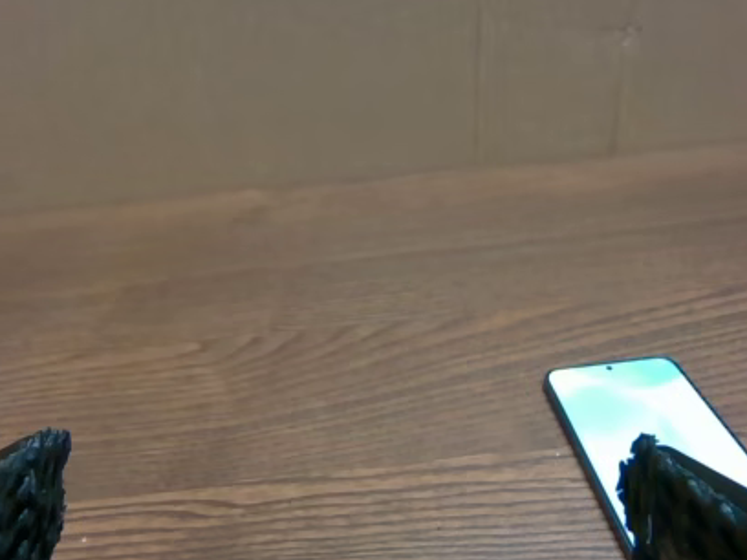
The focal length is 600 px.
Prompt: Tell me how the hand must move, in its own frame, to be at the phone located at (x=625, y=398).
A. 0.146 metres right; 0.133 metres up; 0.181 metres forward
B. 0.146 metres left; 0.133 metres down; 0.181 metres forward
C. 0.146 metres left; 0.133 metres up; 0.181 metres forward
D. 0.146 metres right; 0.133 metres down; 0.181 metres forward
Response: D

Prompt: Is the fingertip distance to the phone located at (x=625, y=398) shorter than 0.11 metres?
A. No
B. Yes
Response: A

